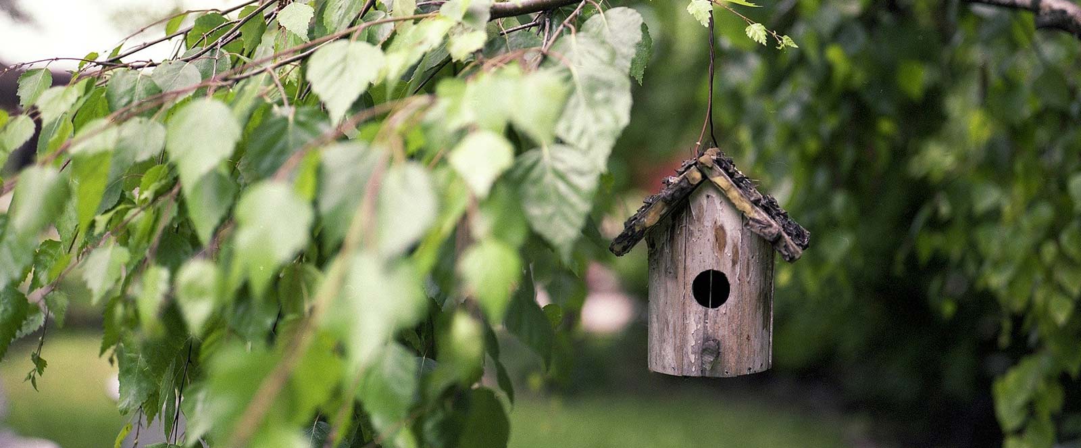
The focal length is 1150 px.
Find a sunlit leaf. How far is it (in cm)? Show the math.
Location: (268, 236)
Endpoints: (255, 294), (282, 183)
Size in pixels = √((282 − 255)² + (294 − 183)²) = 114 px
Real size ≈ 5.2 cm
Distance = focal length × real size ÷ size in pixels = 1150 × 5.2 ÷ 114 = 52.5 cm
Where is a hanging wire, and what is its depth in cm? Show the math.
Location: (711, 95)
Endpoints: (700, 155), (713, 12)
Size in pixels = √((713 − 700)² + (155 − 12)²) = 144 px
Real size ≈ 11.1 cm
Distance = focal length × real size ÷ size in pixels = 1150 × 11.1 ÷ 144 = 88.6 cm
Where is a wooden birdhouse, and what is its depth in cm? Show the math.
Location: (711, 269)
Endpoints: (711, 376), (713, 148)
Size in pixels = √((713 − 711)² + (376 − 148)²) = 228 px
Real size ≈ 17.6 cm
Distance = focal length × real size ÷ size in pixels = 1150 × 17.6 ÷ 228 = 88.8 cm
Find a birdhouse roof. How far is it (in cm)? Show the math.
Location: (732, 190)
Endpoints: (646, 198), (810, 235)
Size in pixels = √((810 − 646)² + (235 − 198)²) = 168 px
Real size ≈ 12.8 cm
Distance = focal length × real size ÷ size in pixels = 1150 × 12.8 ÷ 168 = 87.6 cm
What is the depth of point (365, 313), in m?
0.502
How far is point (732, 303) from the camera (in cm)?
89.4
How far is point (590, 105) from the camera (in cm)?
60.0
